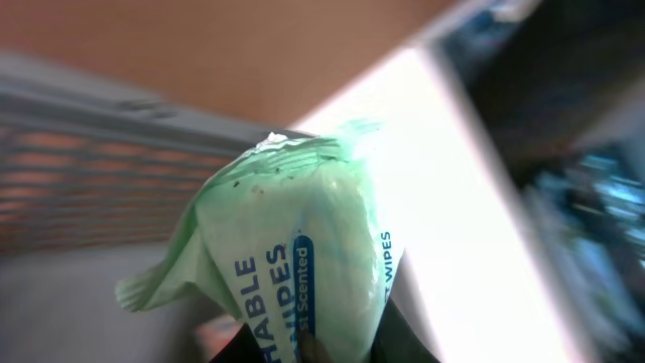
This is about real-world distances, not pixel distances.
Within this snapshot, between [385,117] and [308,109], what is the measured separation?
5.89 inches

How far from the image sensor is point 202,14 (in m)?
0.354

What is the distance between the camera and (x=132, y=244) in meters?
0.388

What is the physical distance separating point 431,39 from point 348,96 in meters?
0.173

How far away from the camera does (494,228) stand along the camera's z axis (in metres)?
0.473

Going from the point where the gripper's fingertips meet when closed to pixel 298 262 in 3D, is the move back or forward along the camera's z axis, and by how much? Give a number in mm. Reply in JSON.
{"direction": "back", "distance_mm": 22}

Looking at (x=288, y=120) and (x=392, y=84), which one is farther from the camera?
(x=288, y=120)

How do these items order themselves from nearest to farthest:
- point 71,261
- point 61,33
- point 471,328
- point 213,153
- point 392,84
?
1. point 213,153
2. point 61,33
3. point 71,261
4. point 471,328
5. point 392,84

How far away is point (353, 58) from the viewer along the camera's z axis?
21.01 inches

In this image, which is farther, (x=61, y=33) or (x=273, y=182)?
(x=61, y=33)

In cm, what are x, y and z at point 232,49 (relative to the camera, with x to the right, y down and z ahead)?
(-12.0, -17.0, 41.8)

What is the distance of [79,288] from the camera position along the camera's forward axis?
341 millimetres

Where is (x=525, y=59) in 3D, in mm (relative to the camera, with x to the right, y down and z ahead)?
(286, -175, 464)

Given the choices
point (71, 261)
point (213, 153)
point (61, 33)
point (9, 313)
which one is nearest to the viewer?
point (213, 153)

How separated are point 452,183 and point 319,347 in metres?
0.485

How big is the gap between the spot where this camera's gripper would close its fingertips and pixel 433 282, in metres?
0.478

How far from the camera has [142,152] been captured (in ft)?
0.778

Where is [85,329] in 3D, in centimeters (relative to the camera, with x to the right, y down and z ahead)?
(-24.7, 15.1, 33.2)

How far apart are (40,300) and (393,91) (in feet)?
1.782

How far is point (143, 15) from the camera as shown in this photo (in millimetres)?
330

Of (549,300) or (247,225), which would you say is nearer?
(247,225)

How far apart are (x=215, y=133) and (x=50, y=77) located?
0.101 m

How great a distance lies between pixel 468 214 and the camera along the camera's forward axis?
49.4cm

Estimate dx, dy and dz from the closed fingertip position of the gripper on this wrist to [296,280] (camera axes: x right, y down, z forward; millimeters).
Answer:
(-5, -12, -23)

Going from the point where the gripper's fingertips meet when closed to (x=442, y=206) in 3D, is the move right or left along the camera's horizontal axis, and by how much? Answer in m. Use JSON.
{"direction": "right", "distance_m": 0.186}

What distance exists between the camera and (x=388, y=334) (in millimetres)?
62
